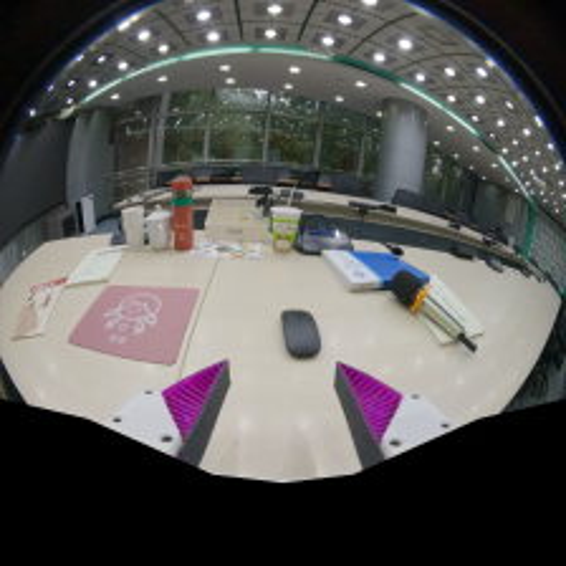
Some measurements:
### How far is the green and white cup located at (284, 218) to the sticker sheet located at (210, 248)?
9.8 inches

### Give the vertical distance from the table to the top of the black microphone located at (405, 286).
2.6 inches

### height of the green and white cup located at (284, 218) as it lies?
5.2 inches

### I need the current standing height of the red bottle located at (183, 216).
8.3 inches

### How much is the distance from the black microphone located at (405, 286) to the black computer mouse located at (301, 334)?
11.0 inches

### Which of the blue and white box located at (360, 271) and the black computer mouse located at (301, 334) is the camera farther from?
the blue and white box

